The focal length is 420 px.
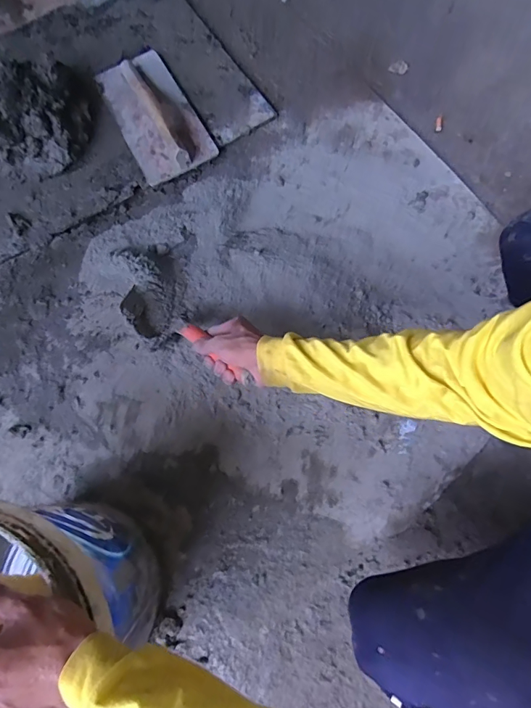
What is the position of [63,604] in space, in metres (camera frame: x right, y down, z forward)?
(-0.161, 0.199, 0.336)

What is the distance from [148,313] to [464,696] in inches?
23.69

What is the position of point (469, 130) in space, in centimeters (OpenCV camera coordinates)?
(40.8, -44.7, 84.3)

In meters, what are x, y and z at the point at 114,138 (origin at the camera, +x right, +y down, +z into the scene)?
(-0.302, -0.430, 0.843)

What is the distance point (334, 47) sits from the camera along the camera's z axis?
2.945ft

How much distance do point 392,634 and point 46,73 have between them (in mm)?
1026

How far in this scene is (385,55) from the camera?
34.88 inches

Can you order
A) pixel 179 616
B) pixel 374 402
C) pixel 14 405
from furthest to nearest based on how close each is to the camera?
pixel 14 405 > pixel 179 616 > pixel 374 402

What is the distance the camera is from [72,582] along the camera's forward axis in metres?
0.370

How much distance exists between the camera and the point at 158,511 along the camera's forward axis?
67.5 cm

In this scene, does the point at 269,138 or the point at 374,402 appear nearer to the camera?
the point at 374,402

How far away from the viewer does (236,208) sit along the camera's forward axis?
78.1 cm

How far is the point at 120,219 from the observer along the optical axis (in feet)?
2.671

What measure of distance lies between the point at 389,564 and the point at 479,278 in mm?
505

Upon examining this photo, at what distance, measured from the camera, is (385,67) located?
2.884 feet

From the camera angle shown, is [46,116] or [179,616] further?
[46,116]

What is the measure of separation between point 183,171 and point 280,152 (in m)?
0.194

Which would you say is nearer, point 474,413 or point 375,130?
point 474,413

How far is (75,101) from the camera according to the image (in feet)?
2.725

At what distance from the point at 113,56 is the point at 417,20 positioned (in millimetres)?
661

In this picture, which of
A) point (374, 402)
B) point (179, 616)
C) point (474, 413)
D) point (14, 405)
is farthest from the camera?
point (14, 405)

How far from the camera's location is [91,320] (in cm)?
75.8

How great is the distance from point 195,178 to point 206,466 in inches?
21.46
